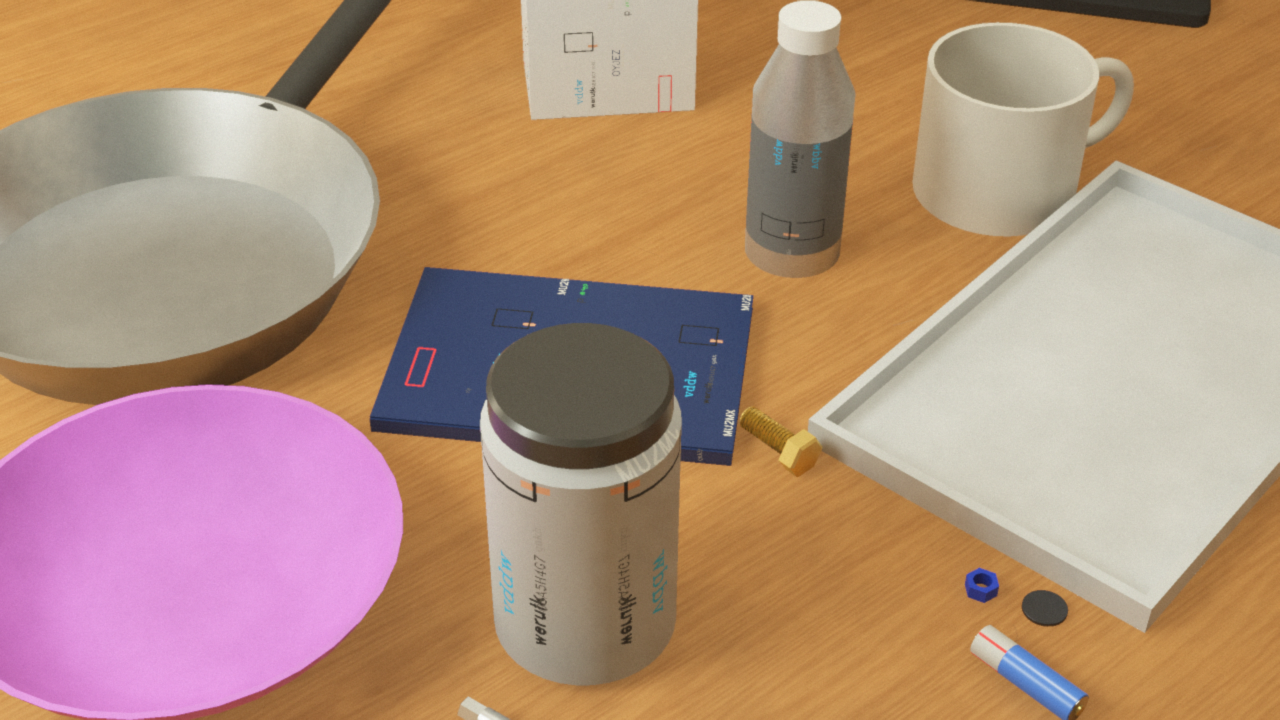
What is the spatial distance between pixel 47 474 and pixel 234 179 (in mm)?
267

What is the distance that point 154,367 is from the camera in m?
0.828

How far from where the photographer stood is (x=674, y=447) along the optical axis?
67.8cm

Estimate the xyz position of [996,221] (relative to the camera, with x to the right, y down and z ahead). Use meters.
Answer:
(0.192, -0.075, 0.970)

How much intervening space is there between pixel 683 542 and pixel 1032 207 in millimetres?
301

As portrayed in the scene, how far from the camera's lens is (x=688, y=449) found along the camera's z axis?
2.738 ft

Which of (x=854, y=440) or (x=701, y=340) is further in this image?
(x=701, y=340)

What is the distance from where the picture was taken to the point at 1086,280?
37.08 inches

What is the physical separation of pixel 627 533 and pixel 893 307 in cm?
29.8

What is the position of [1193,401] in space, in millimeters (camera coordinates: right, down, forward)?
(268, 20, 870)

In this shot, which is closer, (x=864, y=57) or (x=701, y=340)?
(x=701, y=340)

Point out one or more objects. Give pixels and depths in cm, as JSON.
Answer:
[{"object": "nut", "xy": [984, 580], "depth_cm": 78.0}, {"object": "pan", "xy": [179, 230], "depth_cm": 96.9}]

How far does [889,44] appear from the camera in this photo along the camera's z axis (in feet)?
3.706

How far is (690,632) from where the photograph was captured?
76.1 cm

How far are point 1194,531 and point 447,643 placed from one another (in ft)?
1.099

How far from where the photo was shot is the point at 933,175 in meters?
0.978

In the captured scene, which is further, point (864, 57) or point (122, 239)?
point (864, 57)

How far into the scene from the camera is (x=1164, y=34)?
44.91 inches
